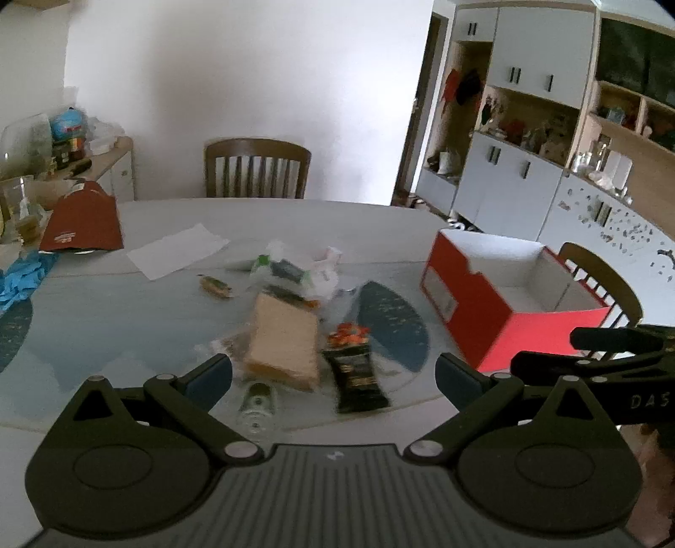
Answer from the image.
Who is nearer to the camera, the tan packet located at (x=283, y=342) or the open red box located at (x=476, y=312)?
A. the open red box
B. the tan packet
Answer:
B
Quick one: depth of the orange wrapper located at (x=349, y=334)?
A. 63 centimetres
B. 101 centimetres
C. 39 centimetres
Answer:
C
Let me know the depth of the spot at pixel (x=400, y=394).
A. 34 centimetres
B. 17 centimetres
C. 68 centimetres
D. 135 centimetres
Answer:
A
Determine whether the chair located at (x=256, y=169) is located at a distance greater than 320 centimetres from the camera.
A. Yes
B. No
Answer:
B
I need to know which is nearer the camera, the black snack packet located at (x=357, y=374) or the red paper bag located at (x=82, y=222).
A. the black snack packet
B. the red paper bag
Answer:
A
